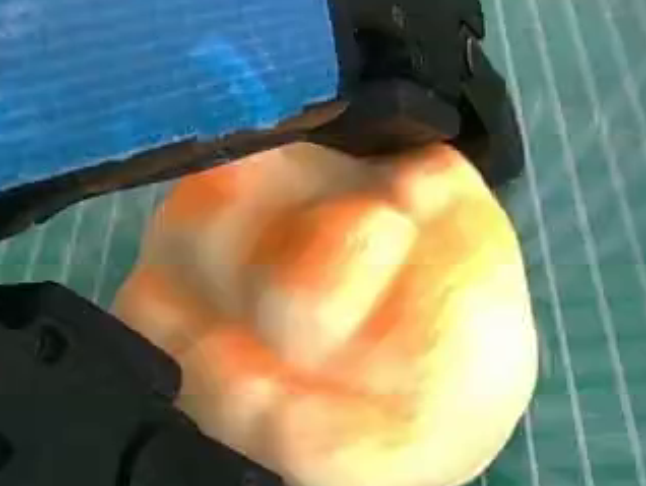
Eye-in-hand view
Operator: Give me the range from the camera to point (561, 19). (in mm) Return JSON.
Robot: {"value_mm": 212}
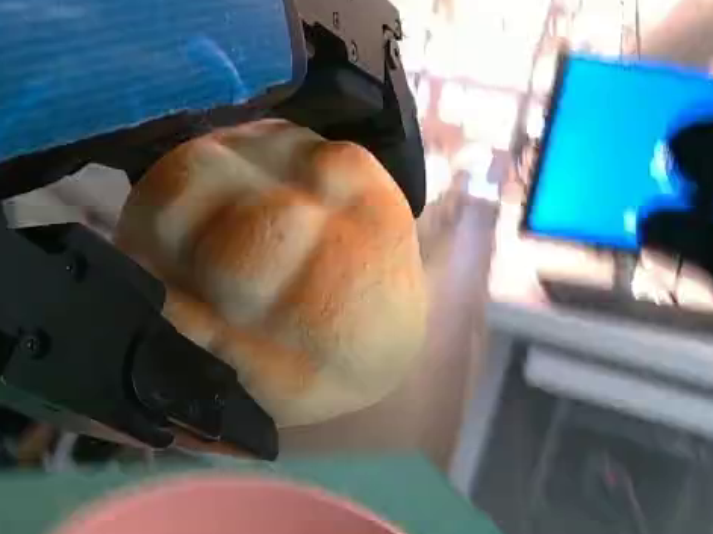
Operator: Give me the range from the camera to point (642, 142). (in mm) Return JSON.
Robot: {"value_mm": 1116}
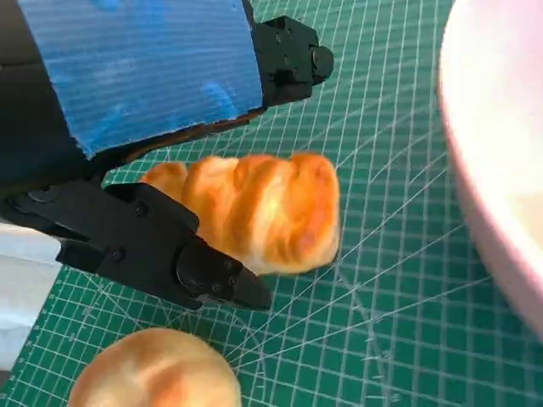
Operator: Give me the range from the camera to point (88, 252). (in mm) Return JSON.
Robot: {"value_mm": 77}
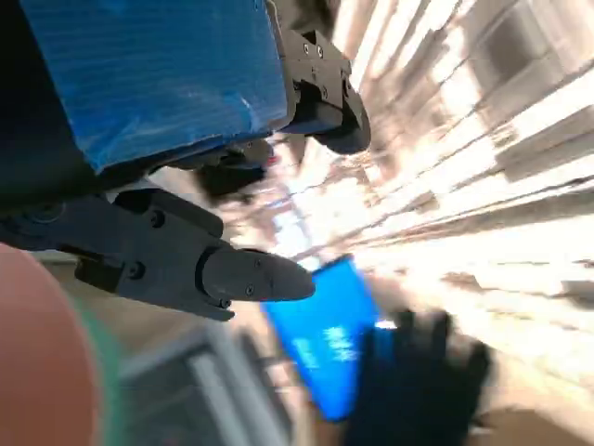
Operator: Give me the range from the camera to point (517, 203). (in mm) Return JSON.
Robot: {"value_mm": 3179}
